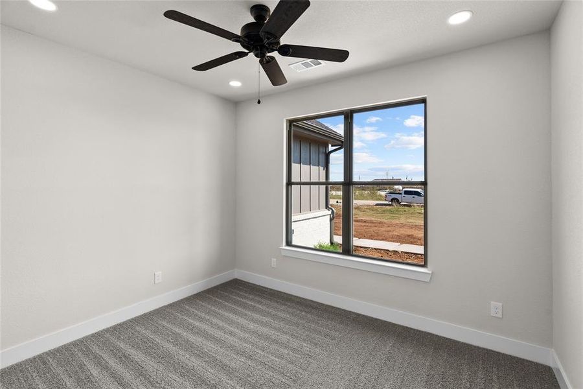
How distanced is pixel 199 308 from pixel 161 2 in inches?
111

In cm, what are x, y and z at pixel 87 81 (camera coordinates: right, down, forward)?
(-185, -103, 258)

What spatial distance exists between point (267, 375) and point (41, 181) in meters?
2.35

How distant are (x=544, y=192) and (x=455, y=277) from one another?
966 millimetres

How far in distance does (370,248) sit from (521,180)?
1.49m

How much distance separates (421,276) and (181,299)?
2.68m

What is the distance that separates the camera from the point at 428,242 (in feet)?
8.83

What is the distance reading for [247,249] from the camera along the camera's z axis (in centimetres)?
404

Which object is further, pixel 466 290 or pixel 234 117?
pixel 234 117

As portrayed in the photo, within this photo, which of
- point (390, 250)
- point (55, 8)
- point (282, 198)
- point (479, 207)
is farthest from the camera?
point (282, 198)

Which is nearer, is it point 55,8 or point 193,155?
point 55,8

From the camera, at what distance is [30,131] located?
2.25m

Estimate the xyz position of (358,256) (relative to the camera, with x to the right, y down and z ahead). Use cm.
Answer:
(76, 70, 321)

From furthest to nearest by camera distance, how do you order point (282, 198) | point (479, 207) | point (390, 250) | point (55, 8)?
1. point (282, 198)
2. point (390, 250)
3. point (479, 207)
4. point (55, 8)

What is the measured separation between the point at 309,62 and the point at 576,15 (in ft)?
6.16

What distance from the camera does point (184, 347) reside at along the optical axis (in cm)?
239

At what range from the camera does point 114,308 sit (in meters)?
2.81

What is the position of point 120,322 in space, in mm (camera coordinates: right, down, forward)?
(-1695, 1266, 2811)

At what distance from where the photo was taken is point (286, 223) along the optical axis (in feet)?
12.4

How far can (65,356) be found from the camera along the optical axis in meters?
2.26

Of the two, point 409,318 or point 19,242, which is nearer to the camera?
point 19,242

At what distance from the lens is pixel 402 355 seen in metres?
2.30

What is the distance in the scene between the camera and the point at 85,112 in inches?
101
